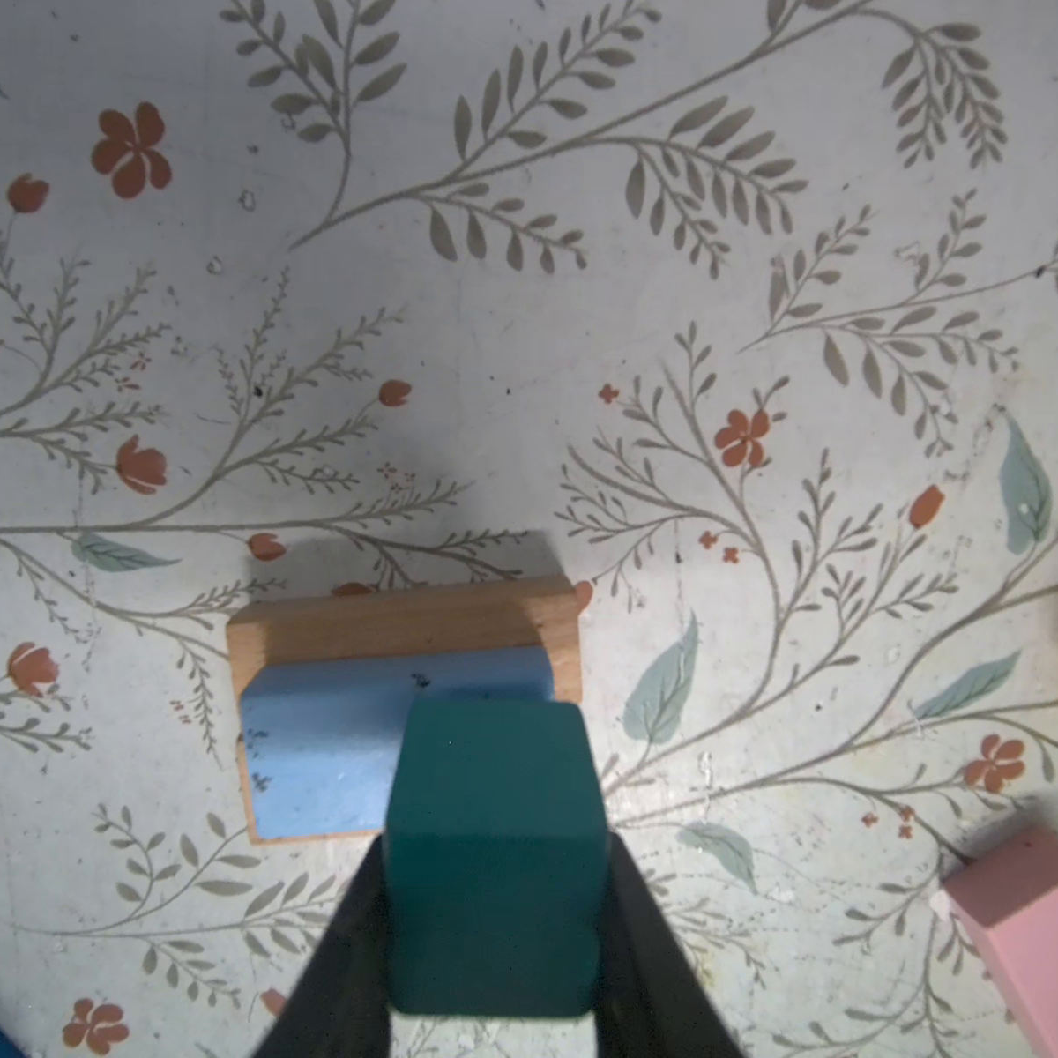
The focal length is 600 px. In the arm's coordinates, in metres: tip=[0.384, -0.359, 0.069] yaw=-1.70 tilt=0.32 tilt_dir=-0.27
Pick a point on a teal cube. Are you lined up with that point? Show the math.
Teal cube: pixel (495, 813)
Going straight down, the gripper lands at: (487, 873)
Gap right in the image ≈ 0.000 m
Gap up in the image ≈ 0.017 m
Image right, in the arm's axes = (cos(yaw), sin(yaw)) = (cos(-1.70), sin(-1.70)) = (-0.129, -0.992)
Image up, in the arm's axes = (-sin(yaw), cos(yaw)) = (0.992, -0.129)
Move = gap right * image right + gap up * image up = 0.000 * (-0.129, -0.992) + 0.017 * (0.992, -0.129) = (0.017, -0.002) m
Goal = tip + move = (0.384, -0.359) + (0.017, -0.002) = (0.401, -0.361) m
Length of the move = sqrt(0.017^2 + (-0.002)^2) = 0.017 m
Lined up (within 0.02 m)? 0.017 < 0.02, so yes
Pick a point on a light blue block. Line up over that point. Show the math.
Light blue block: pixel (324, 714)
Going straight down, the gripper lands at: (487, 873)
Gap right in the image ≈ -0.030 m
Gap up in the image ≈ 0.015 m
Image right, in the arm's axes = (cos(yaw), sin(yaw)) = (cos(-1.70), sin(-1.70)) = (-0.129, -0.992)
Image up, in the arm's axes = (-sin(yaw), cos(yaw)) = (0.992, -0.129)
Move = gap right * image right + gap up * image up = -0.030 * (-0.129, -0.992) + 0.015 * (0.992, -0.129) = (0.019, 0.028) m
Goal = tip + move = (0.384, -0.359) + (0.019, 0.028) = (0.403, -0.331) m
Length of the move = sqrt(0.019^2 + 0.028^2) = 0.034 m
Lined up to begin with (within 0.02 m)? 0.034 >= 0.02, so no
